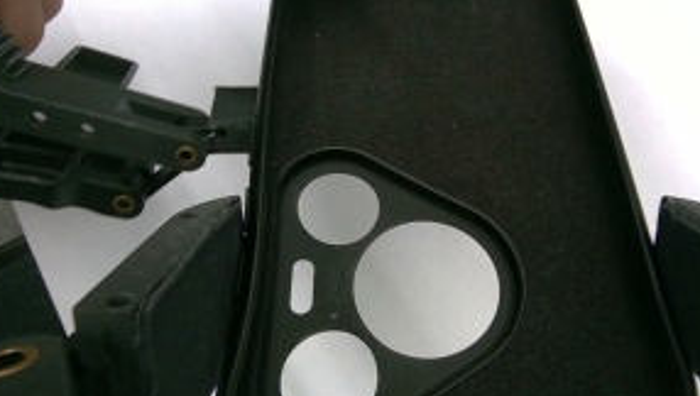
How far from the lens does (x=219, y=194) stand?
0.784 ft

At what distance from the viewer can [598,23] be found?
265 millimetres

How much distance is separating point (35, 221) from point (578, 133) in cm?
22.3

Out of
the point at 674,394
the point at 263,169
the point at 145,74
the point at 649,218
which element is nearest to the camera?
the point at 674,394

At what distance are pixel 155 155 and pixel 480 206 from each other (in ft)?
0.275

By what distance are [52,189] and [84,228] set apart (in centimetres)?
10.5

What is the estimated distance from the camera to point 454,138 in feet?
0.361

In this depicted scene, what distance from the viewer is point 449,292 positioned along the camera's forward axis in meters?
0.220

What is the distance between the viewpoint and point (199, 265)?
0.076m

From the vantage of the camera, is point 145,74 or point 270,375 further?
point 145,74

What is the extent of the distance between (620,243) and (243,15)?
0.228 meters

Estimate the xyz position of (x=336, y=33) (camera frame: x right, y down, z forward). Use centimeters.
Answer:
(-0.3, -4.0, 13.0)

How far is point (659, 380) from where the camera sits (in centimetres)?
8.3

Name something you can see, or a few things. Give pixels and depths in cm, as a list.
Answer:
- case (424, 57): 12.5 cm

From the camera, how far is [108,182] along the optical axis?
14.4cm

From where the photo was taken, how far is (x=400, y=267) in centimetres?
22.4

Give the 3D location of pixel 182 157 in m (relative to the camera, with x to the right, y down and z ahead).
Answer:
(-0.042, -0.010, 0.140)

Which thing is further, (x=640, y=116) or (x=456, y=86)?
(x=640, y=116)
